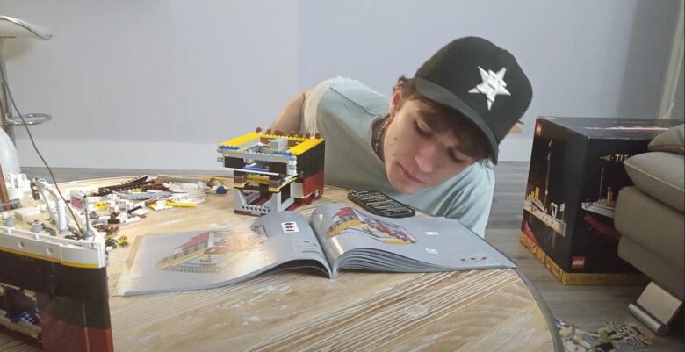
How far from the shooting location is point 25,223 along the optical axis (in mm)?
506

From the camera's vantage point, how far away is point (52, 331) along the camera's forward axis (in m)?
0.47

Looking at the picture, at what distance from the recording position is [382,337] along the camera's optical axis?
562 millimetres

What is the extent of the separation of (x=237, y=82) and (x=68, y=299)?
2.10 metres

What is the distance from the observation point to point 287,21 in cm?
240

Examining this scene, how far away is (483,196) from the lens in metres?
1.04

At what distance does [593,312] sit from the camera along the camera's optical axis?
1399mm

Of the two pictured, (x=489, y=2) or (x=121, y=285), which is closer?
(x=121, y=285)

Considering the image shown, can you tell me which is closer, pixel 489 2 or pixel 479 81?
pixel 479 81

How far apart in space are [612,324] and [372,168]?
2.64 feet

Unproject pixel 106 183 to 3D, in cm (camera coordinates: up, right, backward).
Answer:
(-2, -48, -103)

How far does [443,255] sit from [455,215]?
30 centimetres

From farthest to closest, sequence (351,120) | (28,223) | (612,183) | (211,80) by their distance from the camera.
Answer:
(211,80), (612,183), (351,120), (28,223)

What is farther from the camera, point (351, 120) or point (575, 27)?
point (575, 27)

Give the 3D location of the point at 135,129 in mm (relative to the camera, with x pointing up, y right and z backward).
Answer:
(228, -1012, -2443)

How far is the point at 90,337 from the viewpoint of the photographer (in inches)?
17.3

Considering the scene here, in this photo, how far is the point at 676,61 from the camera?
0.22m

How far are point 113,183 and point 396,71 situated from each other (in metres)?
1.85

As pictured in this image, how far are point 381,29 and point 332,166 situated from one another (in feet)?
5.14

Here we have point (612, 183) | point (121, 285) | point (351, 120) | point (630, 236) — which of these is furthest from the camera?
point (612, 183)

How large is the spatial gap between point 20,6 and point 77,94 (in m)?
0.44

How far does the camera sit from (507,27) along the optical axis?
8.59 feet

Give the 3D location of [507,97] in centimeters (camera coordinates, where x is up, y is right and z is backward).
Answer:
(9, 19, -59)
